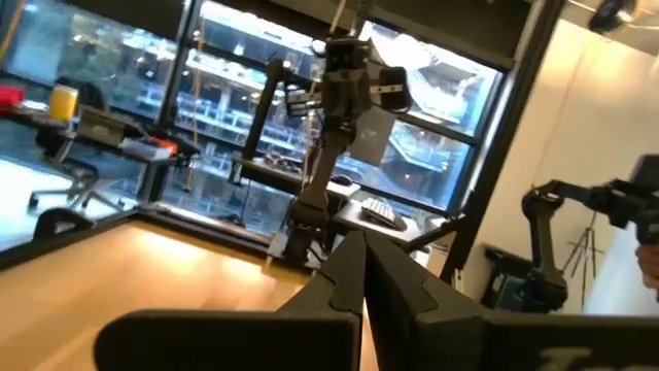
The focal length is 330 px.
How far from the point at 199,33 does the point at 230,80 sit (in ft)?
1.850

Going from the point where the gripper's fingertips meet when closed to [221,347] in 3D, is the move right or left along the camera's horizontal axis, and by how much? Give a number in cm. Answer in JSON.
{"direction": "left", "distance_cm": 2.2}

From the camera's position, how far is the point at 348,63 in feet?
1.679

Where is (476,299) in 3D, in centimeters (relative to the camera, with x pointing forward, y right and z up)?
(351.0, 152.4, -117.3)

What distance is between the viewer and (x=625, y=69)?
3.042 metres

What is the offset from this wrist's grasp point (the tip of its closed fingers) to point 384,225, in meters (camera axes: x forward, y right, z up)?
(1.198, 0.194, -0.124)

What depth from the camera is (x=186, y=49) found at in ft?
11.099

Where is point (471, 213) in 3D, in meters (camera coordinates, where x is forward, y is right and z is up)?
(0.766, 0.320, -0.058)

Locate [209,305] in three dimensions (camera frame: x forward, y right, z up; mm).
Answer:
(509, -189, -179)

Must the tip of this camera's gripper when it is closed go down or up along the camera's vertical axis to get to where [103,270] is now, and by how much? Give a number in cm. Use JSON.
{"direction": "down", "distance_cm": 10.6}

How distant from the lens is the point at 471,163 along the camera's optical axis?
375.9 centimetres

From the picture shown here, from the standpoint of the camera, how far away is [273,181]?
125.1 cm

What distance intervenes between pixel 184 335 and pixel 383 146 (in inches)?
58.93

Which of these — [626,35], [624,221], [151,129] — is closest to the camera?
[624,221]

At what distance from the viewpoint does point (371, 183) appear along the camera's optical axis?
3747 millimetres

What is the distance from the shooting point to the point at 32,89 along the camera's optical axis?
3.242m

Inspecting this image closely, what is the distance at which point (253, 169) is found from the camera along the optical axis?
1.267 metres

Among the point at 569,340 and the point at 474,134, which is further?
the point at 474,134

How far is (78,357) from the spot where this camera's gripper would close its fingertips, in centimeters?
38.7

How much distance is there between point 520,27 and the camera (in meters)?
3.440

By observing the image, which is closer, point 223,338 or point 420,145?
point 223,338

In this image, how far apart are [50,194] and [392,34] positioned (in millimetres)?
3542

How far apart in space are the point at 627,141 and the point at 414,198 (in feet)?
6.811

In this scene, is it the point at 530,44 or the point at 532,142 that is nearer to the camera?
the point at 530,44

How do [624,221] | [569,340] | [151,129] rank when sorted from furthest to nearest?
[151,129] > [624,221] > [569,340]

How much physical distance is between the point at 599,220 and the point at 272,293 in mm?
4029

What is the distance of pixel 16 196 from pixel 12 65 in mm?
1510
